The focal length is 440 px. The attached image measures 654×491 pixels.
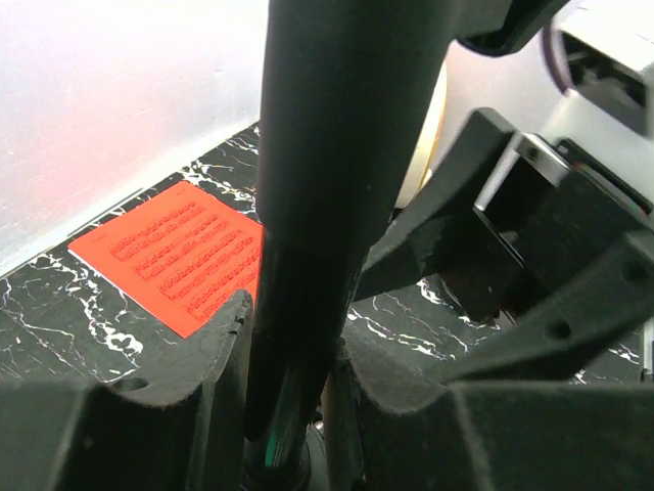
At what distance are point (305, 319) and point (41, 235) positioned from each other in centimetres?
57.5

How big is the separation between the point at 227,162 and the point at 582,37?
0.646 metres

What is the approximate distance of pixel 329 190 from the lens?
0.076m

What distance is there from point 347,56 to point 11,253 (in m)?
0.597

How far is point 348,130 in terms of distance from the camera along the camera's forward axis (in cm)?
7.0

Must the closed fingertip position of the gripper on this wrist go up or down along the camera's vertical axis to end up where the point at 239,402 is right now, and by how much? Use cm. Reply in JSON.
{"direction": "down", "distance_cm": 1.8}

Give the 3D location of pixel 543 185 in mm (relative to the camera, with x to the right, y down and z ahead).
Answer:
(97, -27, 207)

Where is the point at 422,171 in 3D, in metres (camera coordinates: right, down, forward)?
(0.122, -0.096, 0.584)

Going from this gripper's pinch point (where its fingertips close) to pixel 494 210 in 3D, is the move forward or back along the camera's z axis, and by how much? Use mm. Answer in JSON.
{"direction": "forward", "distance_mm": 79}

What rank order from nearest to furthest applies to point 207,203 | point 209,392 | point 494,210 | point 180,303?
point 209,392 < point 494,210 < point 180,303 < point 207,203

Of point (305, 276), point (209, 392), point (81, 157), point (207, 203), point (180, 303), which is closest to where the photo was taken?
point (209, 392)

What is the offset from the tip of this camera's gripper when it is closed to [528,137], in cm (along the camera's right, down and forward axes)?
(10.5, -6.8, 5.7)

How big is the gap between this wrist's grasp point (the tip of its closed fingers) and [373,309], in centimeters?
43.1

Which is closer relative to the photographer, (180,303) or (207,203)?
(180,303)

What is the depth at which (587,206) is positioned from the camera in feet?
0.600

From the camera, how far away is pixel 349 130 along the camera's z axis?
0.230ft

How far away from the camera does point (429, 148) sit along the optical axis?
1.846ft

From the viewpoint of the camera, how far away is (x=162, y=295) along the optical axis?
523mm

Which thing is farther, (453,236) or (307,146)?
(453,236)

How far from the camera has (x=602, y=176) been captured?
0.611 feet

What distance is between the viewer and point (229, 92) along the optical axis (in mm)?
784

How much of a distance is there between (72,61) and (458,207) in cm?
49.8

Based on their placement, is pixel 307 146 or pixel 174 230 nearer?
pixel 307 146

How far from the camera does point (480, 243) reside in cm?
23.2

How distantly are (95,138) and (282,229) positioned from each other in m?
0.585

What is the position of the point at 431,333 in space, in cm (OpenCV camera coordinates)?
(12.9, 11.0, 55.9)

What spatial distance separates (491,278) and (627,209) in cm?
7.2
